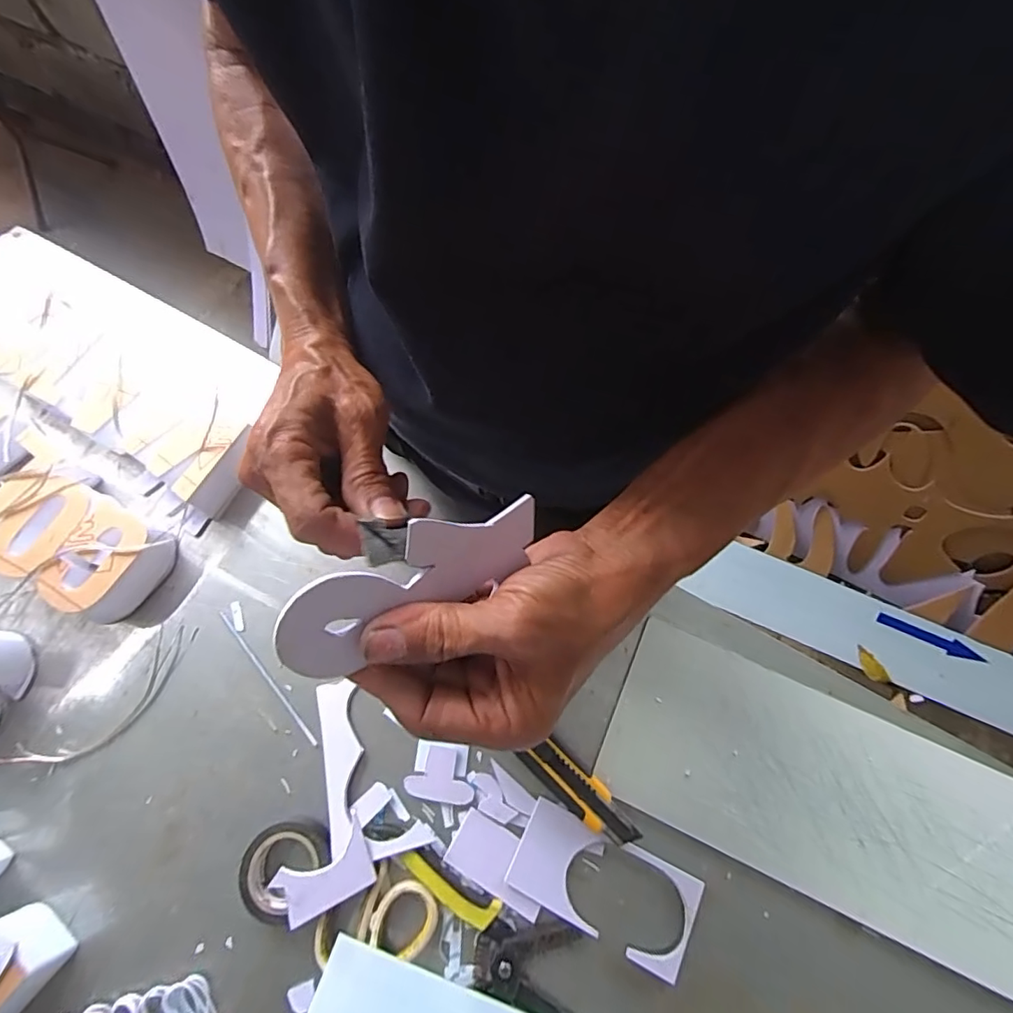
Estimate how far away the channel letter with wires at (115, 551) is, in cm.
43.3
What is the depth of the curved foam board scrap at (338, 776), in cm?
38.5
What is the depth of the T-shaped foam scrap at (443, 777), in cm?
39.7
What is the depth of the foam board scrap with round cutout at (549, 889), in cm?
37.4
